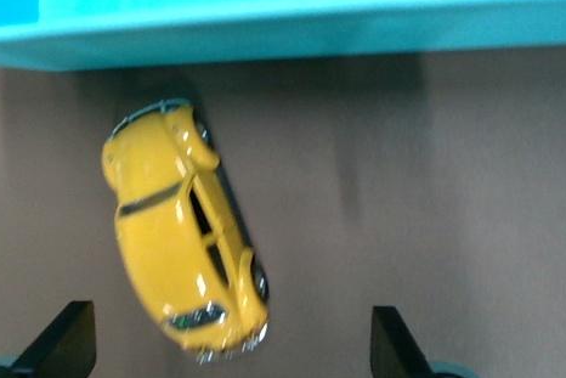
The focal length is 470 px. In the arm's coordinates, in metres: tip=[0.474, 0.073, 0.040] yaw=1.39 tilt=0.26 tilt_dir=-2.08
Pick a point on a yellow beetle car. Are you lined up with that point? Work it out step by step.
Yellow beetle car: at (199, 281)
Going straight down, the gripper lands at: (257, 302)
Gap right in the image ≈ -0.019 m
Gap up in the image ≈ 0.012 m
Image right, in the arm's axes = (cos(yaw), sin(yaw)) = (cos(1.39), sin(1.39)) = (0.180, 0.984)
Image up, in the arm's axes = (-sin(yaw), cos(yaw)) = (-0.984, 0.180)
Move = gap right × image right + gap up × image up = -0.019 × (0.180, 0.984) + 0.012 × (-0.984, 0.180) = (-0.015, -0.017) m
New position = tip + move = (0.474, 0.073) + (-0.015, -0.017) = (0.459, 0.056) m
Distance to move = √((-0.015)² + (-0.017)²) = 0.023 m
Lined up (within 0.02 m)? 0.023 ≥ 0.02, so no
